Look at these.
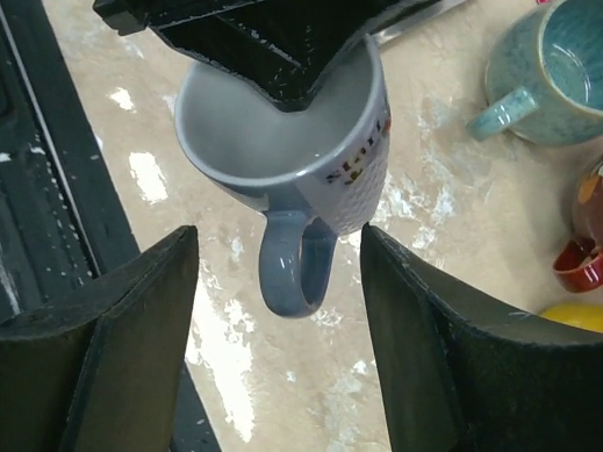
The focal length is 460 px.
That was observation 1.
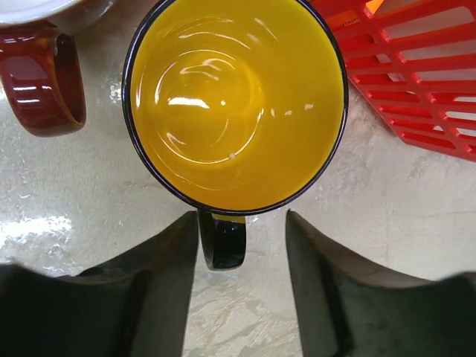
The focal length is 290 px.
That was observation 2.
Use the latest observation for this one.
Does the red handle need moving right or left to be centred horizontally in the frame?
Right
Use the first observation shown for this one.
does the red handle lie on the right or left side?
Right
